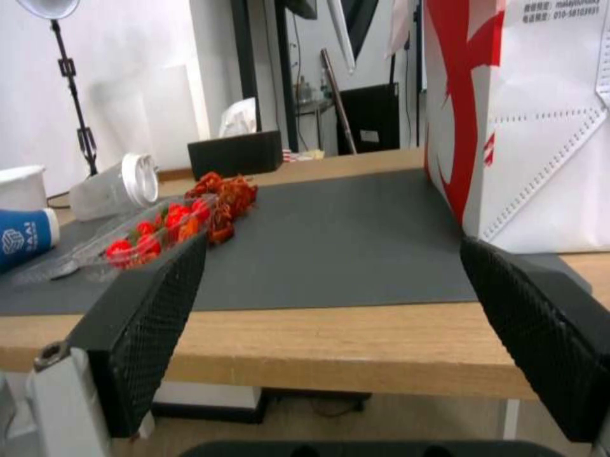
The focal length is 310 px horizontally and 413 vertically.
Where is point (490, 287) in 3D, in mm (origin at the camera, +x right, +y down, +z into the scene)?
(62, 16, 103)

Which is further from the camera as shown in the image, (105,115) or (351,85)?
(351,85)

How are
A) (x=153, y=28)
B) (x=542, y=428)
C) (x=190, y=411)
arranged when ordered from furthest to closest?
(x=190, y=411), (x=542, y=428), (x=153, y=28)

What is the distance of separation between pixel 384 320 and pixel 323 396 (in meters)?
1.122

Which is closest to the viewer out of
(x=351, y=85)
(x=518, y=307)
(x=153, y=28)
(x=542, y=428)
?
(x=518, y=307)

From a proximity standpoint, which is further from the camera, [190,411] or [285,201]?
[190,411]

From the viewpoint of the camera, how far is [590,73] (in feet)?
0.809

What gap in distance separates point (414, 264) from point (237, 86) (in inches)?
36.62

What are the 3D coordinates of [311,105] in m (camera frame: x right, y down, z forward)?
(0.036, -0.575, 1.939)

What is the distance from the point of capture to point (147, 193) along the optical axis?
619 mm

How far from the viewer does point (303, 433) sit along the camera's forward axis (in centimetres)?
113.0

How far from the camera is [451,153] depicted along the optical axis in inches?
13.77

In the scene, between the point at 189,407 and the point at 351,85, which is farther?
the point at 351,85

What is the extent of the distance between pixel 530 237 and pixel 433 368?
0.536ft

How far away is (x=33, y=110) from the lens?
1016mm

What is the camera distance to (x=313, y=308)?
267 mm

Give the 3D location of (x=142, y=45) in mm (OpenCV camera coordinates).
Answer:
(-474, -393, 884)

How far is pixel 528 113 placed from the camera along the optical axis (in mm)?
259

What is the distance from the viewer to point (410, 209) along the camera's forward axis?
0.426m

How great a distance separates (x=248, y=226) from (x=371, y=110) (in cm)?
243.8

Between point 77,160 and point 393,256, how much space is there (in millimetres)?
1130

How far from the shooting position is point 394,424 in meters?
1.112

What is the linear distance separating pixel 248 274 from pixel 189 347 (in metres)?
0.104
